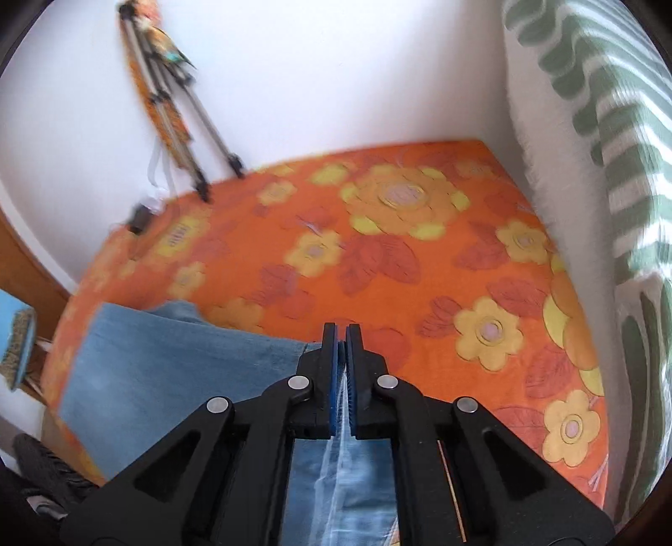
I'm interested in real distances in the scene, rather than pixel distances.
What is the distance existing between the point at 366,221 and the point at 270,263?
0.428 feet

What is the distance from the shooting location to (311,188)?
400mm

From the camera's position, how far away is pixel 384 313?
0.770 feet

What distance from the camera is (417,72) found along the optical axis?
1.087 ft

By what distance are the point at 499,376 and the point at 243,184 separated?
20.26 inches

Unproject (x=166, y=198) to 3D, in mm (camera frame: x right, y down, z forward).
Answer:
(-453, -178, 564)

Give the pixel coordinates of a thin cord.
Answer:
[134,251]

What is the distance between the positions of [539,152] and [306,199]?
345 mm

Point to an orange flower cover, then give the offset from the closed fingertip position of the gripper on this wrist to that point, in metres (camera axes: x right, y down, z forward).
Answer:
[420, 261], offset (0.085, -0.042, 0.133)

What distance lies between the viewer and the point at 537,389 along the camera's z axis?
149mm

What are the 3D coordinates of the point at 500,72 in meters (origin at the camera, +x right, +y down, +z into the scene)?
(0.283, -0.338, 0.291)

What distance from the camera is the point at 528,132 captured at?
0.246 m

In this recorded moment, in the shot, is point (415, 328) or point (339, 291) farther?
point (339, 291)

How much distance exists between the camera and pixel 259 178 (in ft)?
1.553

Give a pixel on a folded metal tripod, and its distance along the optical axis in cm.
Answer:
[206,120], 39.6 cm

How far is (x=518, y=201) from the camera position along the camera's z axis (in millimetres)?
282

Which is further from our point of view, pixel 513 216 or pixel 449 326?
pixel 513 216

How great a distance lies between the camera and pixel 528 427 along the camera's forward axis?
13.2 centimetres

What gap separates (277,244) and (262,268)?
41 millimetres

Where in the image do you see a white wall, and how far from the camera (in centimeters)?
[336,75], 35.2 centimeters

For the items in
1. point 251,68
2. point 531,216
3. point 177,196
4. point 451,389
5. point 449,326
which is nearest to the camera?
point 451,389
